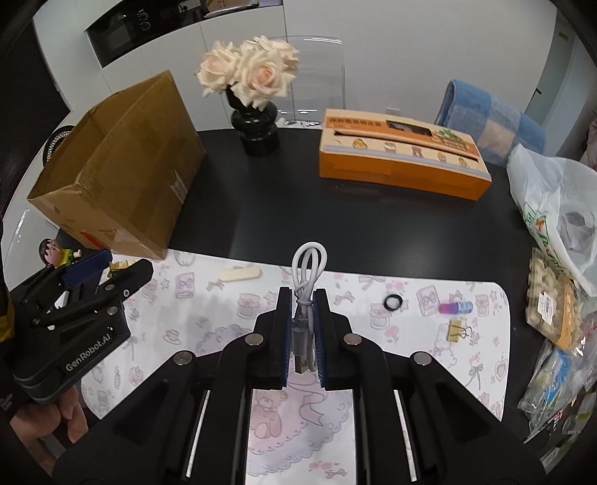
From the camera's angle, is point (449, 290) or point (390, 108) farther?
point (390, 108)

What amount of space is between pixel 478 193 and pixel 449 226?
0.361 feet

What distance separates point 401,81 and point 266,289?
3.761 ft

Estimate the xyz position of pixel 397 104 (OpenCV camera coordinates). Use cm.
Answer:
(52.2, -70.7, 100.0)

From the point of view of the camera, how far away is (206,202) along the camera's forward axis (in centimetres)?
39.7

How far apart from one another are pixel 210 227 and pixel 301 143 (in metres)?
0.25

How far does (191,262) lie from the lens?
0.34 meters

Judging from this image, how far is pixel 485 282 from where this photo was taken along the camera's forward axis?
0.954 feet

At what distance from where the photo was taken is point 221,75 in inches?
10.41

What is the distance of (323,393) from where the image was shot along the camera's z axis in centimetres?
24.6

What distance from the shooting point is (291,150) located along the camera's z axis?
17.64 inches

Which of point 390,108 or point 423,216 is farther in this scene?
point 390,108

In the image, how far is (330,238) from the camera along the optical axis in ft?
1.15

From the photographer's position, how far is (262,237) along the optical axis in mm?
356

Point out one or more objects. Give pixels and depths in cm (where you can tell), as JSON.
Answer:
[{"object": "black ring", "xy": [393, 302]}, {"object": "beige stick", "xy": [241, 274], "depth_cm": 32.8}, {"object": "open cardboard box", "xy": [123, 167], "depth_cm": 23.3}, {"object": "plastic bag", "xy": [552, 194]}, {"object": "pink-blue tube", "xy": [455, 308], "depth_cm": 26.5}, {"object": "gold binder clip", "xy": [456, 329], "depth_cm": 25.6}]

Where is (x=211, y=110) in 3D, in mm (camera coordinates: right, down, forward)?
(-548, -785, 1193)

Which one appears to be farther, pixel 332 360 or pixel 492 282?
pixel 492 282

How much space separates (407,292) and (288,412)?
23.4 centimetres
